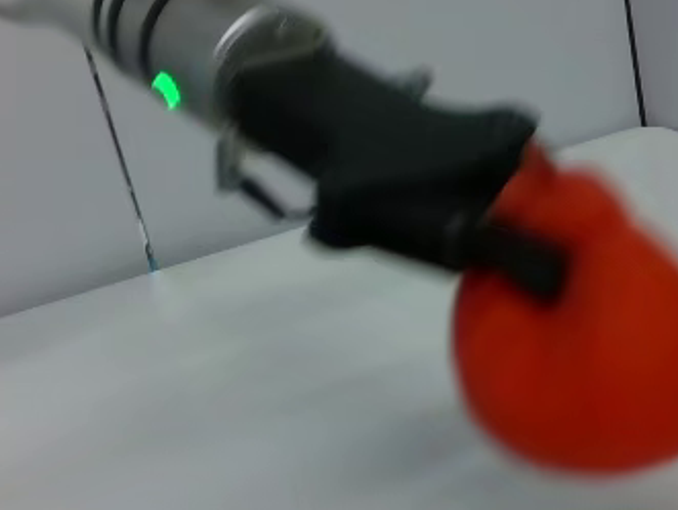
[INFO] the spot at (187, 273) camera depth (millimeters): 875
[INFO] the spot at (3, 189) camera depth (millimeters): 863
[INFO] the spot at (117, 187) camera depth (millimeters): 884
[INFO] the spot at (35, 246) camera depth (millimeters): 879
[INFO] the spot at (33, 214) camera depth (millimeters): 873
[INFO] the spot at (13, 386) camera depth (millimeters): 751
